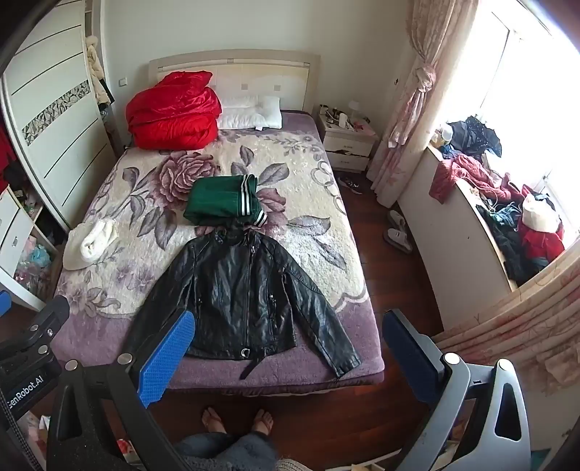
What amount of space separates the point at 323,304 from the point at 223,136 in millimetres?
1487

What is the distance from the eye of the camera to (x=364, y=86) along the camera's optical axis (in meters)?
1.789

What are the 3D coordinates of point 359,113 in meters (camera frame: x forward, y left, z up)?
(2.067, -0.784, 1.464)

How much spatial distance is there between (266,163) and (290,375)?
49.73 inches

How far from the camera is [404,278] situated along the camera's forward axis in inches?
62.50

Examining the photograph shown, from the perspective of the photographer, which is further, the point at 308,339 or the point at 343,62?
the point at 343,62

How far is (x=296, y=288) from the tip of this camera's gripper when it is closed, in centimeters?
77.3

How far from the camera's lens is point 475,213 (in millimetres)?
1054

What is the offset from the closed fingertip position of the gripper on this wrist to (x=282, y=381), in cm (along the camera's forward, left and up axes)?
(55.5, 2.7, -46.0)

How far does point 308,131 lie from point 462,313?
190.3cm

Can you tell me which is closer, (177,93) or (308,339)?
(308,339)

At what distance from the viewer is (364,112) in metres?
2.053

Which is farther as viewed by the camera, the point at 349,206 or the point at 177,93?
the point at 349,206

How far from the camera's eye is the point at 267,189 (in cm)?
126.6

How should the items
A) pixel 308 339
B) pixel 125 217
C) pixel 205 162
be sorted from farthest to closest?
pixel 205 162 → pixel 125 217 → pixel 308 339

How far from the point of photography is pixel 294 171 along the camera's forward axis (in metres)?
1.396

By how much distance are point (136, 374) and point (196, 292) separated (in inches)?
33.67

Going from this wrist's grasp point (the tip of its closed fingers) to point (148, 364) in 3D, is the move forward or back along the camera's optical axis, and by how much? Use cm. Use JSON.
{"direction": "back", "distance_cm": 6.1}

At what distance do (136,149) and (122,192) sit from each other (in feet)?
1.898

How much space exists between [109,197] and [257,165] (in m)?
1.058

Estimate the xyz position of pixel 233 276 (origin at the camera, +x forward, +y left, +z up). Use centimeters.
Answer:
(89.9, 23.5, -13.9)

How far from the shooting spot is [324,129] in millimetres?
1871

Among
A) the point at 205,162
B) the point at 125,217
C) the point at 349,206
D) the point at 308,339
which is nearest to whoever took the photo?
the point at 308,339

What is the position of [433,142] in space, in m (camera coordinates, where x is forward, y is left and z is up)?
(1.468, -1.253, 0.882)

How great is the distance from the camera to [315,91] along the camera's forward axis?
182.2 centimetres

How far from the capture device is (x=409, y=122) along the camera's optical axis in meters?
1.396

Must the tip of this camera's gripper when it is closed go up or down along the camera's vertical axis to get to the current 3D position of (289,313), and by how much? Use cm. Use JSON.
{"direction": "down", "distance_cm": 23.2}
